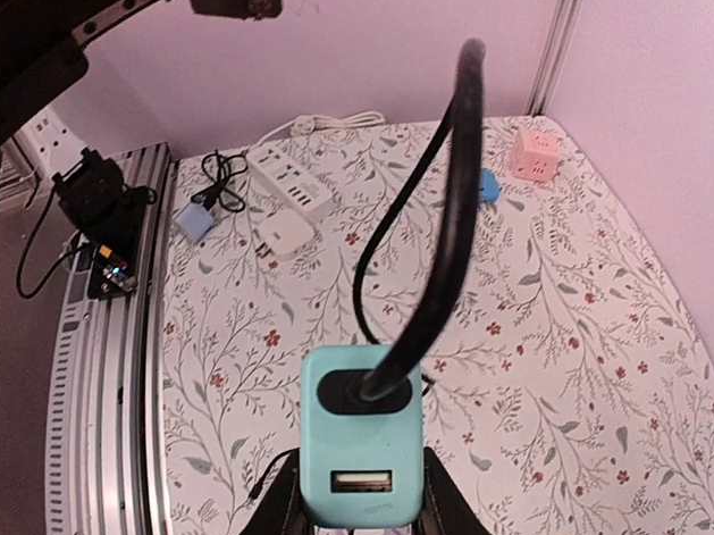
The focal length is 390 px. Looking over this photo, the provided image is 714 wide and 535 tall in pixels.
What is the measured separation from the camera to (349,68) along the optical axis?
0.588 m

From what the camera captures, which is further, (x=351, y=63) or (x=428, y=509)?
(x=351, y=63)

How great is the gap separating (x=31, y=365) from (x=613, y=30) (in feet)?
3.242

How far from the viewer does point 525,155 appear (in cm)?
52.2

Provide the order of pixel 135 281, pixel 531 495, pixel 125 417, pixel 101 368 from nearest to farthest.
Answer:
pixel 531 495 < pixel 125 417 < pixel 101 368 < pixel 135 281

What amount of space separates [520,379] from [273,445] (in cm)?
26.8

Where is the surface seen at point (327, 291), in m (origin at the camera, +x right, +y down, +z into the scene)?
(-0.034, 0.028, 0.449)

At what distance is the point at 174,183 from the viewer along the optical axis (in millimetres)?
565

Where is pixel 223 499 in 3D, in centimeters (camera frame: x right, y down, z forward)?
(-13.0, 22.5, 31.5)

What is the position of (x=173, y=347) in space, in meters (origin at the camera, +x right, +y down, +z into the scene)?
(-0.212, 0.092, 0.406)

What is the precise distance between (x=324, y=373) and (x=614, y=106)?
2.189 ft

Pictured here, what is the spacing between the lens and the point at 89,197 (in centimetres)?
37.8

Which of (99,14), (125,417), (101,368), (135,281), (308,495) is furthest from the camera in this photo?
(135,281)

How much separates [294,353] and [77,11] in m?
0.364

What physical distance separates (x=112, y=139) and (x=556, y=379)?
78.2 centimetres

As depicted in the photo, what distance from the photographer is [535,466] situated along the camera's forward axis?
1.084 feet

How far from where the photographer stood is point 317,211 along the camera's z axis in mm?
492

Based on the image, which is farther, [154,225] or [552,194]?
[552,194]

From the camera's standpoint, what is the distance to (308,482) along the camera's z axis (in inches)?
2.70

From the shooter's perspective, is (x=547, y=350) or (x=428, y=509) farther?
(x=547, y=350)

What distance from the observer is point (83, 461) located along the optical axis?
12.57 inches

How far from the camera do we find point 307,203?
486 millimetres

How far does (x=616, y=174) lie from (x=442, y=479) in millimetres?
656
